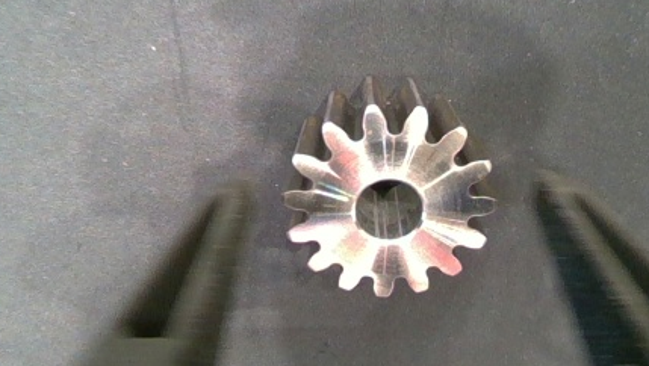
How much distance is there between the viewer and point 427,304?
0.159 meters

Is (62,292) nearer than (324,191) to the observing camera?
No

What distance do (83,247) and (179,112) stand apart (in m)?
0.058

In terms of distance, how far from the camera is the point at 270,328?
168 mm

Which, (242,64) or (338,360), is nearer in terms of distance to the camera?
(242,64)

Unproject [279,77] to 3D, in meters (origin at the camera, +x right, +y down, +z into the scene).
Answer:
(-0.012, -0.028, 0.132)

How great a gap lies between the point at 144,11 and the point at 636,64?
0.412ft

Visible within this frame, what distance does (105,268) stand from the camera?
0.161 metres

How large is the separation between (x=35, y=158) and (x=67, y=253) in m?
0.033

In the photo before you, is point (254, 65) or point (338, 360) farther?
point (338, 360)

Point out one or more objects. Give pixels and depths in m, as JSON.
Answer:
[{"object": "wide silver star-toothed larger gear", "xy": [385, 209], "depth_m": 0.120}]

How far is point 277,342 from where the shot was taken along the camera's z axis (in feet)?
0.558

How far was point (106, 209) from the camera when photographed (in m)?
0.152

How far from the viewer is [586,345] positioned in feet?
0.293

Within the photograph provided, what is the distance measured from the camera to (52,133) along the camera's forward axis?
14.3 centimetres

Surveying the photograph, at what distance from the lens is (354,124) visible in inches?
4.47

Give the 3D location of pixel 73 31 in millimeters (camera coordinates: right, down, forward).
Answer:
(-64, -39, 130)

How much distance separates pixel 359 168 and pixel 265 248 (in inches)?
2.38
